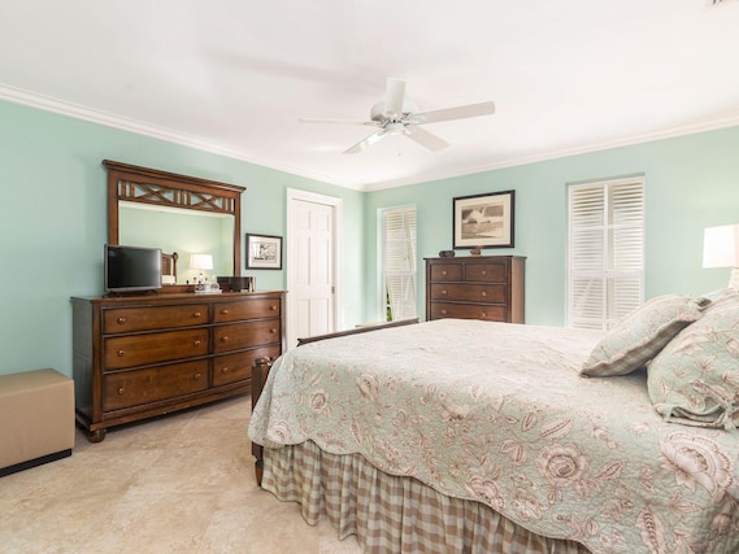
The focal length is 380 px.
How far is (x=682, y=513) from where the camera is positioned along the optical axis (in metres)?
0.98

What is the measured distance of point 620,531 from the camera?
1.06 meters

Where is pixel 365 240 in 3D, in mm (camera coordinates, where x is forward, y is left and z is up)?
(5917, 75, 571)

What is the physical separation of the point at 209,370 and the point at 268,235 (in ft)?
5.84

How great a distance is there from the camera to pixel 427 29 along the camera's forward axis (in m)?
2.06

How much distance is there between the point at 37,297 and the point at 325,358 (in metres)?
2.49

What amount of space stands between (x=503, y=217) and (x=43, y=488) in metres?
4.70

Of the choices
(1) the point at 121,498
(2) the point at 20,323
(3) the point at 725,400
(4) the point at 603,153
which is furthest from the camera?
(4) the point at 603,153

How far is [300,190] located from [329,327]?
195 cm

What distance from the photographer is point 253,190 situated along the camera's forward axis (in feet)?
14.1

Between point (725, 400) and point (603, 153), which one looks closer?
point (725, 400)

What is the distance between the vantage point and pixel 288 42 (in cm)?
215

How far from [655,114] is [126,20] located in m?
3.91

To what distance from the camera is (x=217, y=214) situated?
389cm

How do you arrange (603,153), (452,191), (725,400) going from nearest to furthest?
1. (725,400)
2. (603,153)
3. (452,191)

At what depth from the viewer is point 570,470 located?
116cm

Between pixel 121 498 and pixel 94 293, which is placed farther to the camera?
pixel 94 293

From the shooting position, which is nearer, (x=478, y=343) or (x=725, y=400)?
(x=725, y=400)

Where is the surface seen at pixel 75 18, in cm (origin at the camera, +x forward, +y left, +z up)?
(191, 155, 136)

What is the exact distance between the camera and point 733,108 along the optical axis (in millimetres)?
3193

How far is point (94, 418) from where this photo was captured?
2591mm

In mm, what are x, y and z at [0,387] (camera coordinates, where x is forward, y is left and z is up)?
(2255, 2316, -692)

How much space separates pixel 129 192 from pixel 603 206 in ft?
15.2
